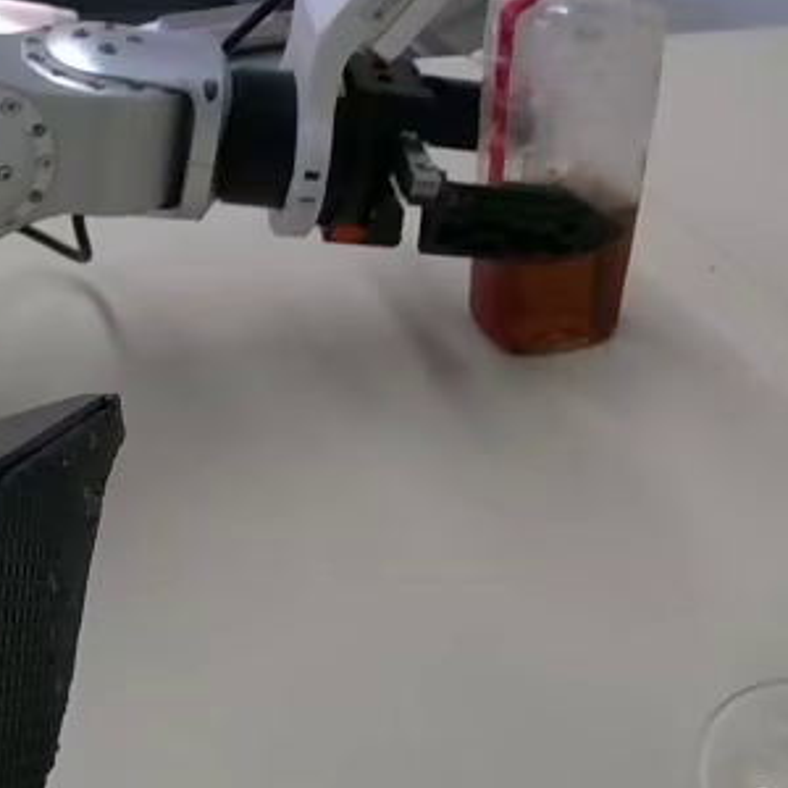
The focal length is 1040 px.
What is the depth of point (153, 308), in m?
0.432
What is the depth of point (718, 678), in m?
0.272
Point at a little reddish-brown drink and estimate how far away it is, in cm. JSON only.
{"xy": [547, 298], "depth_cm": 40.3}
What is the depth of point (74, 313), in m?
0.427
